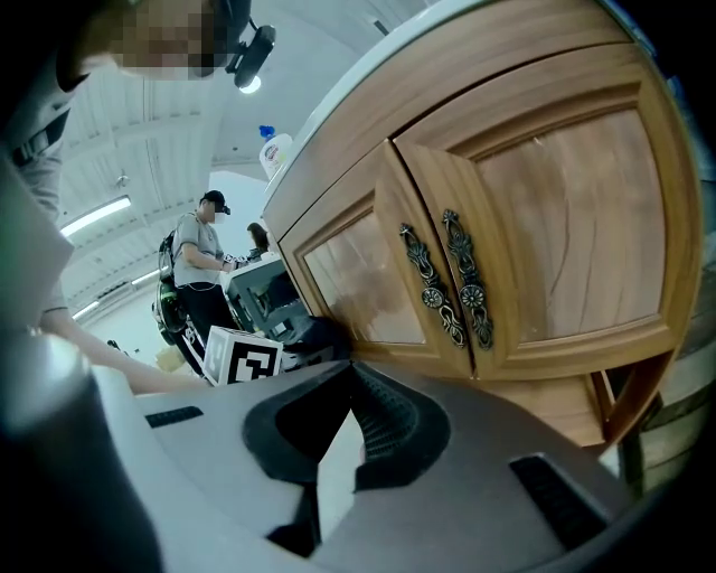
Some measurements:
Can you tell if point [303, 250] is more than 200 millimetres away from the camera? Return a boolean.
True
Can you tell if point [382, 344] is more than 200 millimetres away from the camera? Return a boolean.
True
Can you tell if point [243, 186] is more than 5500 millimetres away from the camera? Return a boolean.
False
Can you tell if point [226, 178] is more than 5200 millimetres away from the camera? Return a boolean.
False
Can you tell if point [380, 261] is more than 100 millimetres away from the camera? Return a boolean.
True
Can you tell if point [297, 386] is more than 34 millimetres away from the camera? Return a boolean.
True
